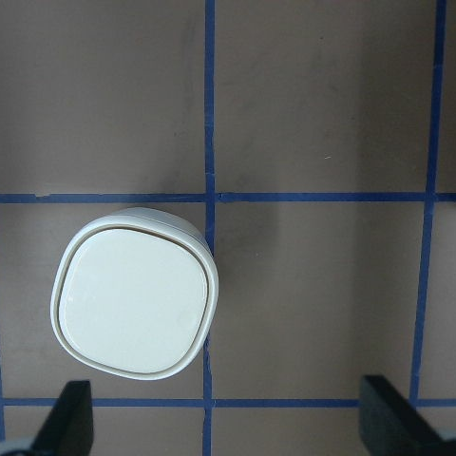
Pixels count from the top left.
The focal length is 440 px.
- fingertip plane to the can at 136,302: 19.2 cm
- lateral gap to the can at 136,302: 5.6 cm left
